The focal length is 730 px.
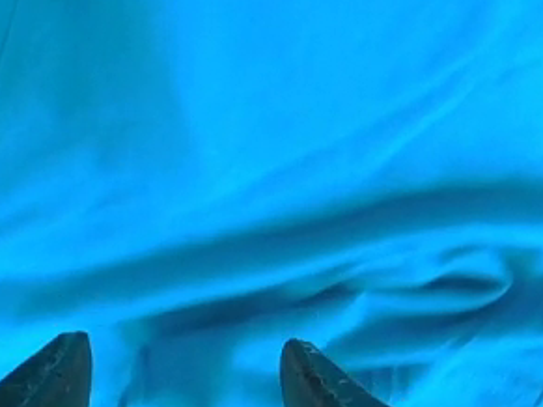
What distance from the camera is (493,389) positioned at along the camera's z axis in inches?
10.24

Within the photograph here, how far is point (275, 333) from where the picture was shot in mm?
212

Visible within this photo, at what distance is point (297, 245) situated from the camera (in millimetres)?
203

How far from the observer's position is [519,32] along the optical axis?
180 millimetres

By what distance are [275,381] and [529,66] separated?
10.8cm

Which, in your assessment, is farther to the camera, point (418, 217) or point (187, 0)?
point (418, 217)

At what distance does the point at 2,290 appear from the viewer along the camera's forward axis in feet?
0.641

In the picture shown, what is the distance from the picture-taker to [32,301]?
0.654ft

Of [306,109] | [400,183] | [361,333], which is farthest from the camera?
[361,333]

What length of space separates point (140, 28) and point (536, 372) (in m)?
0.181

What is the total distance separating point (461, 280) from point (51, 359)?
0.139 metres

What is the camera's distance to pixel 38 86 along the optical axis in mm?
164

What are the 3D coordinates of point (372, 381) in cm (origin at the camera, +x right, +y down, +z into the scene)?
(3.2, 5.7, 23.3)

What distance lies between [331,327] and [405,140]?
0.061 meters

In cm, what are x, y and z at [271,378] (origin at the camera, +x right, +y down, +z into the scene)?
(0.0, 5.1, 21.1)

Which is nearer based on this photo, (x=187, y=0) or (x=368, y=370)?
(x=187, y=0)

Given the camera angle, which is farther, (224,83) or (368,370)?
(368,370)

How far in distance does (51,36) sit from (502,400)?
7.81 inches

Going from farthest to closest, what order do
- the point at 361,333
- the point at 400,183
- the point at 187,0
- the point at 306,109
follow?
1. the point at 361,333
2. the point at 400,183
3. the point at 306,109
4. the point at 187,0

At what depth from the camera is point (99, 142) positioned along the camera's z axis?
0.175m

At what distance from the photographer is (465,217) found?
20.5cm

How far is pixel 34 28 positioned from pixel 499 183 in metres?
0.128

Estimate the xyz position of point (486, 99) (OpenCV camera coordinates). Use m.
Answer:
(0.053, -0.025, 0.190)
